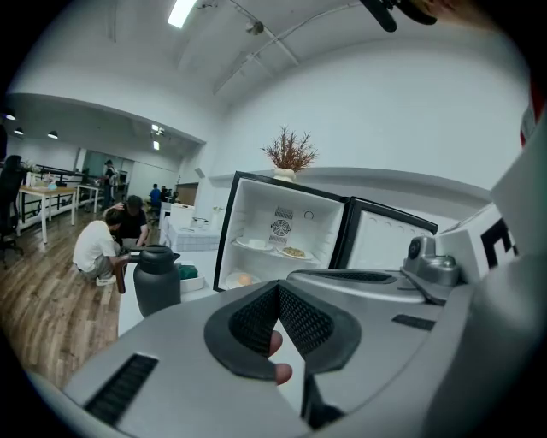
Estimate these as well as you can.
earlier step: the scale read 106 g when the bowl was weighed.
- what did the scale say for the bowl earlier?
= the scale read 106 g for the bowl.
- Roughly how much farther back than the spot at pixel (364, 133) is the spot at pixel (206, 173), in millimetres? Just the number.
= 1569
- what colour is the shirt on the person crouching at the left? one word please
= white
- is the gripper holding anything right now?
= no, its jaws are open and there's no object held between them, though some fingertips show behind the gap.
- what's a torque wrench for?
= it's for tightening bolts or nuts to a set torque so they aren't too loose or too tight.
- From this vantage point, how far off is the dried plant @ (291, 155), in millimetres? Just the number.
= 530
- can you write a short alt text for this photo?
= a fisheye view over a gripper facing a small open fridge in a bright workshop, with people in the background.
- Camera distance of the spot at pixel (245, 268), in millimetres? Just the number.
= 646
